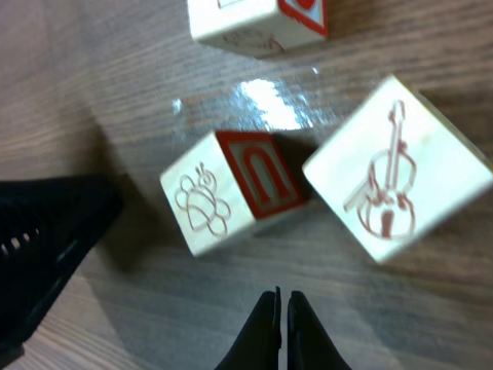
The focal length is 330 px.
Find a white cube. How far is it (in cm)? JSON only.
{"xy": [251, 27], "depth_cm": 8.7}
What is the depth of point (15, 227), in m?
0.146
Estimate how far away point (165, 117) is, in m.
0.150
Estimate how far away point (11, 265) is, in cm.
13.2
